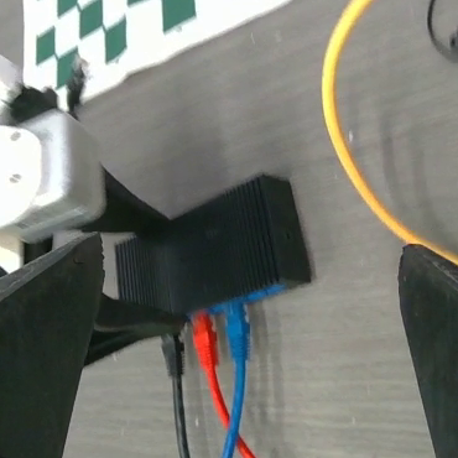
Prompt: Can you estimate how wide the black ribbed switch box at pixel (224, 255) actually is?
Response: roughly 0.06 m

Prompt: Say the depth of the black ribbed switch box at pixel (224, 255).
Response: roughly 0.32 m

